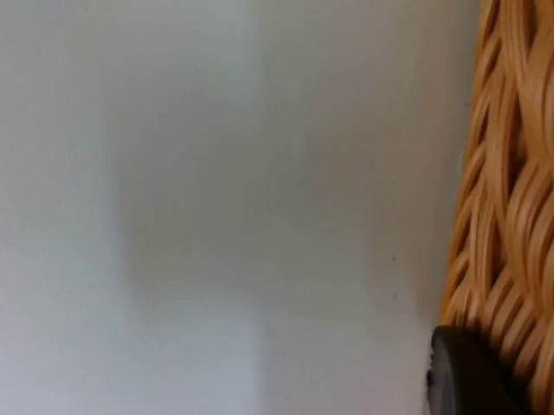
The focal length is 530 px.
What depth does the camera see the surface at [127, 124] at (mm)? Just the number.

108

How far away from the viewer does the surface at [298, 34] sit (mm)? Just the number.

111

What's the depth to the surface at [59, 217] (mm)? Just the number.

110

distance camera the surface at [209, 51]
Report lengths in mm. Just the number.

108

